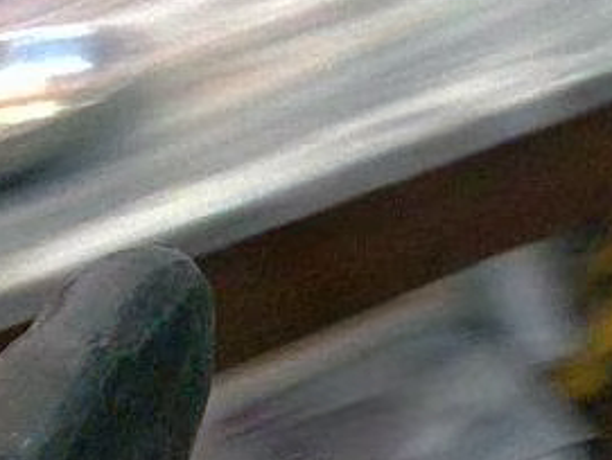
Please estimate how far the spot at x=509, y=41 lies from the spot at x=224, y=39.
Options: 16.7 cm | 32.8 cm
16.7 cm
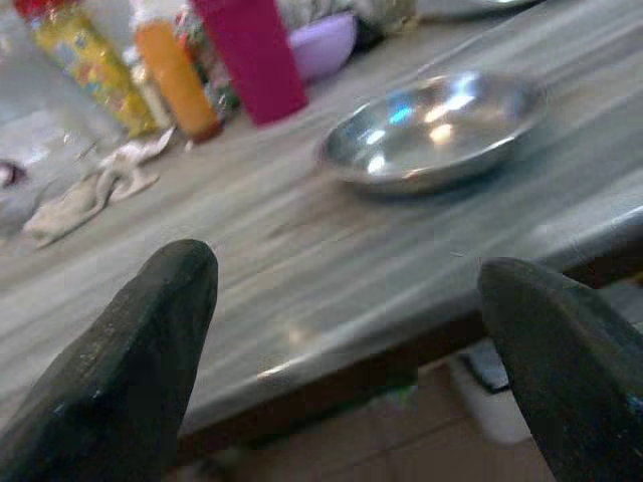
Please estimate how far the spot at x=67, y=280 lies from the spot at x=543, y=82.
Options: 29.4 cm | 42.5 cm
42.5 cm
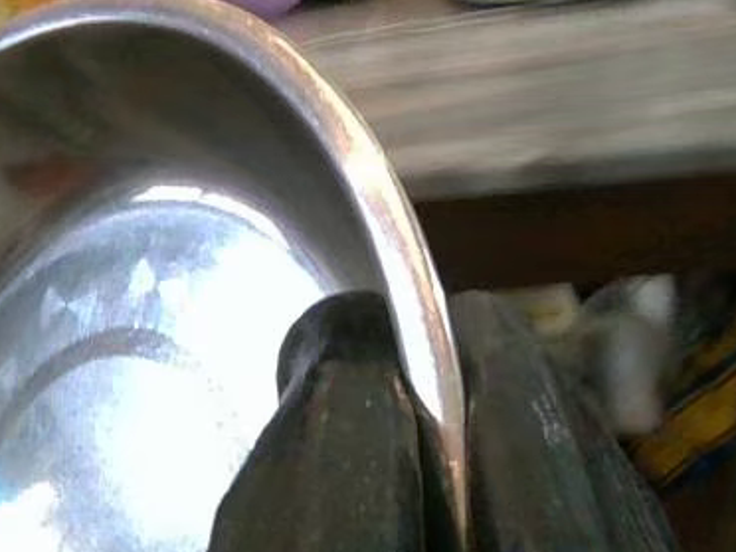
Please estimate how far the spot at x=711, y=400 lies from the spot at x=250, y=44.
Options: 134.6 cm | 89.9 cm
89.9 cm
